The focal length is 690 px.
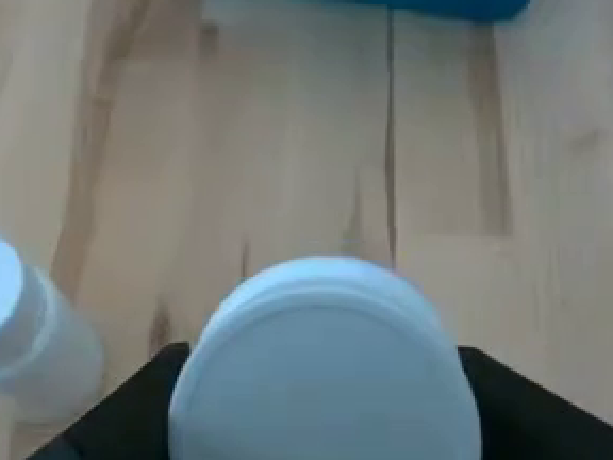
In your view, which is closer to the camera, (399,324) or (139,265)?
(399,324)

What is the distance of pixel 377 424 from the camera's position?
0.083m

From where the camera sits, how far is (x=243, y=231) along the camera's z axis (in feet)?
0.899

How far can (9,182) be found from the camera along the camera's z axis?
0.953 ft

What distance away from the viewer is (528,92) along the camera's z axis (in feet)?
0.992

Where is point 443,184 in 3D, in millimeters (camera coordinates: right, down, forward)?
(54, -18, 281)

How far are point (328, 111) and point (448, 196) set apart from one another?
6.4cm

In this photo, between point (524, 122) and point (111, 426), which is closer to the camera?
point (111, 426)

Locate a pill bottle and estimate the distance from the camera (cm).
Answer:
(313, 424), 8.4 cm

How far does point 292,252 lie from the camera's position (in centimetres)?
26.8

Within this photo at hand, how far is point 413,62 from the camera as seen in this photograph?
0.313 metres

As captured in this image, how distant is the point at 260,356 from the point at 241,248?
0.189m

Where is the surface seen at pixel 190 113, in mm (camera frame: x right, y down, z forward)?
(-52, -51, 305)

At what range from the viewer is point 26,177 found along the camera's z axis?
0.291m

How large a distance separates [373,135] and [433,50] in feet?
0.178

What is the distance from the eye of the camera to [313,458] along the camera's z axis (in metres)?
0.084

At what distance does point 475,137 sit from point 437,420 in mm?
224
